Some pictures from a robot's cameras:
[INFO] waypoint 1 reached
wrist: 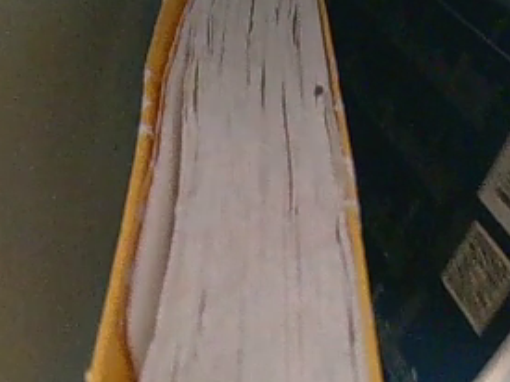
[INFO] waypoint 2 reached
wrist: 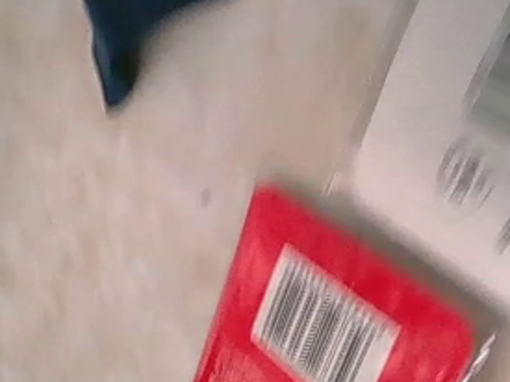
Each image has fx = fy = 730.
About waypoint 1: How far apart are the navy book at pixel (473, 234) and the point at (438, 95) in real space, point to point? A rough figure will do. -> Approx. 2 in.
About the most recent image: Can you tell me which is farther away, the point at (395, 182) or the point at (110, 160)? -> The point at (110, 160).
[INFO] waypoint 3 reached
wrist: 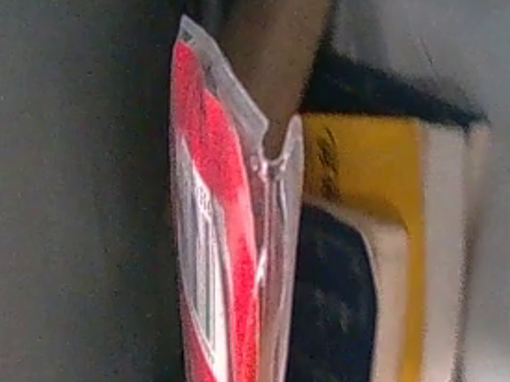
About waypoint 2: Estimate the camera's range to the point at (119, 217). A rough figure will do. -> Approx. 10 in.
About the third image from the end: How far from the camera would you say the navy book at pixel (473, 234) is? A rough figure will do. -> Approx. 8 in.
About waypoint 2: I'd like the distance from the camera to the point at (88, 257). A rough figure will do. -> Approx. 11 in.
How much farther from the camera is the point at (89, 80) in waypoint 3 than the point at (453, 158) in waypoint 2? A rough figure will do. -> 6 in.
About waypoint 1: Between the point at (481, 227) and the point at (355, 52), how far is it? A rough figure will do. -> Approx. 4 in.
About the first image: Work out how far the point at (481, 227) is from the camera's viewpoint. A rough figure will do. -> Approx. 8 in.
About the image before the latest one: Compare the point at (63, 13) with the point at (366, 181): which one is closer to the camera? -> The point at (366, 181).
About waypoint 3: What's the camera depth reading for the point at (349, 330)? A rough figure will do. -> Approx. 12 in.
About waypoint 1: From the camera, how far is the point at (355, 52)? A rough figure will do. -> Approx. 10 in.
